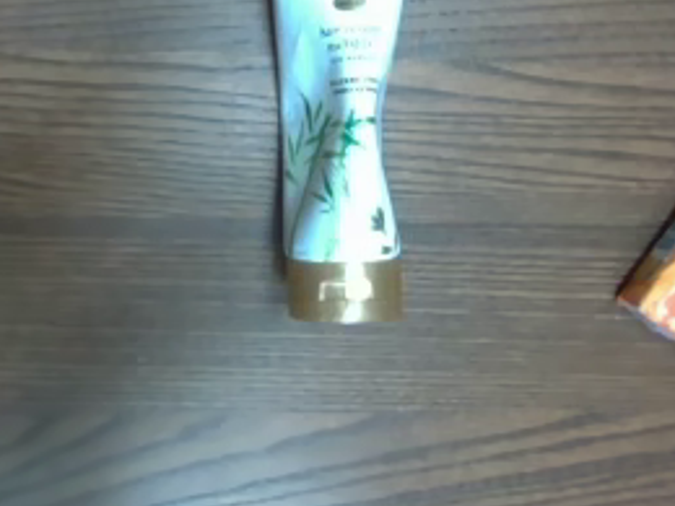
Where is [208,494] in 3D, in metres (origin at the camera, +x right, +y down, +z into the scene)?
(-0.061, 0.113, 0.397)

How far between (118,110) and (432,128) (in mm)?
141

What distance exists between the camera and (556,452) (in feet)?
1.404

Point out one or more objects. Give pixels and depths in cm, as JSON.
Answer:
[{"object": "Pantene tube", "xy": [338, 53], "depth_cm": 34.0}]

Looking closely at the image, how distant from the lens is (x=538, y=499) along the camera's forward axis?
43.0 cm

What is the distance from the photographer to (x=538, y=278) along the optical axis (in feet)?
1.349

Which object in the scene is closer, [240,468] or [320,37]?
[320,37]

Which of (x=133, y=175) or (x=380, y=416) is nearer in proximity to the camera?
(x=133, y=175)

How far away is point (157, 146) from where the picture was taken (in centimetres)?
36.5

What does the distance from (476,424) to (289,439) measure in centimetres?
9.0

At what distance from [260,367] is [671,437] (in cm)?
20.5

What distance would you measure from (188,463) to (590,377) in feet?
0.641

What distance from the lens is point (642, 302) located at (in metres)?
0.400

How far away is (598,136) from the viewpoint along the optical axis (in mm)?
406

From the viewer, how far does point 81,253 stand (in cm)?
36.6

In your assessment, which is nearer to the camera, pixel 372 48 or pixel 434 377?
pixel 372 48

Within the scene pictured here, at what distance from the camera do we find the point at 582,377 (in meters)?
0.424

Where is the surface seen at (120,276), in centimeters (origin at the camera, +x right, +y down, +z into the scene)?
(-9.8, 1.0, 37.1)
